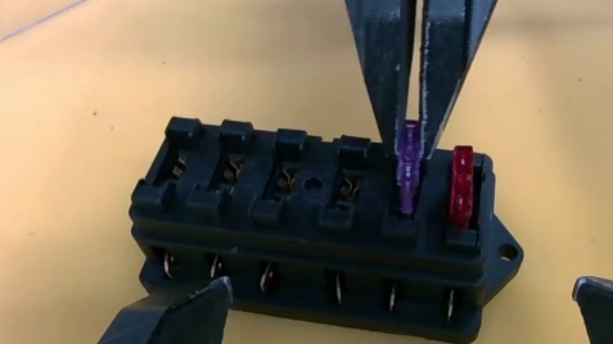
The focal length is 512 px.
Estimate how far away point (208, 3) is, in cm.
21.8
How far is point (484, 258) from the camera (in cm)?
11.7
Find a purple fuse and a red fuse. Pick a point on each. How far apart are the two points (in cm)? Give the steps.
Purple fuse: pixel (408, 160), depth: about 11.3 cm
Red fuse: pixel (464, 183), depth: about 11.7 cm
Difference across the image: about 1.4 cm
Depth difference = 11.7 - 11.3 = 0.4 cm
Straight-line distance = sqrt(difference across the image^2 + depth difference^2) = sqrt(1.4^2 + 0.4^2) = 1.5 cm
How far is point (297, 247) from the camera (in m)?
0.12
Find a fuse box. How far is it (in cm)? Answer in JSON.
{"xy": [319, 239], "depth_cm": 12.1}
